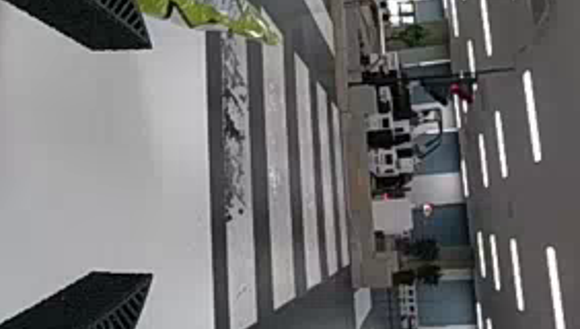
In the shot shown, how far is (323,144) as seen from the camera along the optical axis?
530.8 cm

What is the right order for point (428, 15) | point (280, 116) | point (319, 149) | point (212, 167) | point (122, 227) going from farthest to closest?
point (428, 15) → point (319, 149) → point (280, 116) → point (212, 167) → point (122, 227)

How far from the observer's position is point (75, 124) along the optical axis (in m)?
0.411

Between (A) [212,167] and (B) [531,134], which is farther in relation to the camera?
(B) [531,134]

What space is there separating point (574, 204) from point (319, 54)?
335.7cm

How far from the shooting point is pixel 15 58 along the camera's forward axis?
0.361m

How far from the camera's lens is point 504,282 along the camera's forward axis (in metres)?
8.994

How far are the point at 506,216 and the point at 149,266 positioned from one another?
29.202 feet

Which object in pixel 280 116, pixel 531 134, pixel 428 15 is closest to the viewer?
pixel 280 116

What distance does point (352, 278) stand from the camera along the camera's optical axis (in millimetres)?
6419

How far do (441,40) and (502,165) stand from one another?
503.5 centimetres

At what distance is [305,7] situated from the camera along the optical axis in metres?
4.964

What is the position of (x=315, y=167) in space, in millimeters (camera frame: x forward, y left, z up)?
(4704, -275, -31)

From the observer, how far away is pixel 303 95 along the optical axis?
14.793 feet

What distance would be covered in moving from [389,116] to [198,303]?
29.449 ft

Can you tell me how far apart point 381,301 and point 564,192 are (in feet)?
18.771

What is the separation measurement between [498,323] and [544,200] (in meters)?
5.545

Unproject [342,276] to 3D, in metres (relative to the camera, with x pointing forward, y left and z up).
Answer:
(5.649, -0.668, -1.418)

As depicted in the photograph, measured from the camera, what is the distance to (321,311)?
4431 millimetres

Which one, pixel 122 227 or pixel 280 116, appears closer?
pixel 122 227

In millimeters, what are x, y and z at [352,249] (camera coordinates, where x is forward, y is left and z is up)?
(6595, -933, -1262)

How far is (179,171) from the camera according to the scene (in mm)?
562

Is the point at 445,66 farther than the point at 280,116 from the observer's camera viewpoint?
Yes
